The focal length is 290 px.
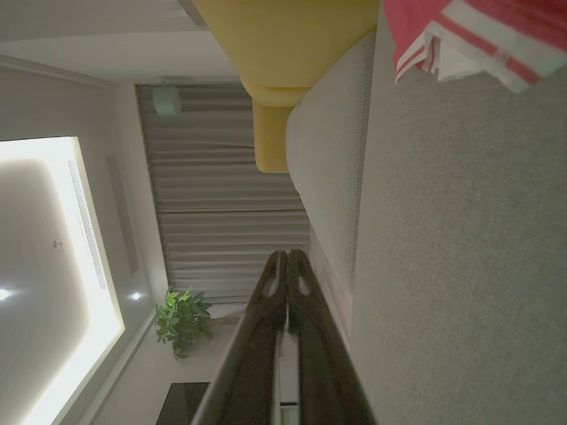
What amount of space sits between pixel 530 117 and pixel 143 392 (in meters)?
3.58

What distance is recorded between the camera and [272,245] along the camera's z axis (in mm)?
3962

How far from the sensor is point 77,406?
2517 millimetres

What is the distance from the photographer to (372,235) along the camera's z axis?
346 mm

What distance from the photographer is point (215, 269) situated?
160.32 inches

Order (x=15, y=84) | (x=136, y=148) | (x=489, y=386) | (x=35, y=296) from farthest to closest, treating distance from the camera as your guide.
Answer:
1. (x=136, y=148)
2. (x=35, y=296)
3. (x=15, y=84)
4. (x=489, y=386)

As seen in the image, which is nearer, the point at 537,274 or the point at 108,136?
the point at 537,274

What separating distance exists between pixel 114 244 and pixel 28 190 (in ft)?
3.72

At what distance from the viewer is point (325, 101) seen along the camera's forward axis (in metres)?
0.77

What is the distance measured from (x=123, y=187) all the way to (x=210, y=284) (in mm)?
1714

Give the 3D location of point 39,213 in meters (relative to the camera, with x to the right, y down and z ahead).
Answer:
(-2.095, 0.011, 2.474)

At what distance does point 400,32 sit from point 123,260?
3.94 metres

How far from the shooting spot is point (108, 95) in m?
3.31

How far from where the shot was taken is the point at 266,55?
0.82 m

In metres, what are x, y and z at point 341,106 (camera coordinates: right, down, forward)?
(0.120, -0.217, 0.618)

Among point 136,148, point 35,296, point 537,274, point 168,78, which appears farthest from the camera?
point 136,148

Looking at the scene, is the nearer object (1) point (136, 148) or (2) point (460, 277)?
(2) point (460, 277)

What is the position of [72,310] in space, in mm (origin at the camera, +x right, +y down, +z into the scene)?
(-2099, 978, 2802)

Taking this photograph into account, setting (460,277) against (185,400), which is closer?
(460,277)

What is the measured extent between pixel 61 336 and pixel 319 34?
131.00 inches

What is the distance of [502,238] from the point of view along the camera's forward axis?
0.15m

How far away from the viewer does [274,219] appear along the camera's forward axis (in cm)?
389.7

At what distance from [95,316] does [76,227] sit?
1.02m
